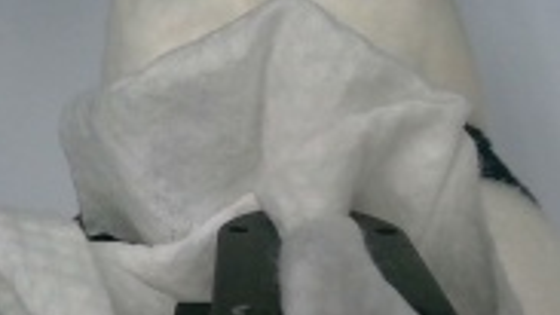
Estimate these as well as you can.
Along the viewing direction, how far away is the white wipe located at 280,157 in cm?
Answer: I'd say 12.4 cm.
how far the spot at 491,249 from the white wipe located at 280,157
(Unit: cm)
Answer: Best guess: 4.3 cm.
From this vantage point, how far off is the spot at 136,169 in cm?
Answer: Roughly 13.2 cm from the viewpoint.
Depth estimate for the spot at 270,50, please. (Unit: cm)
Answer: Approximately 12.9 cm.
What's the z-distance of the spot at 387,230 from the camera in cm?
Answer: The camera is 11.0 cm from the spot at 387,230.
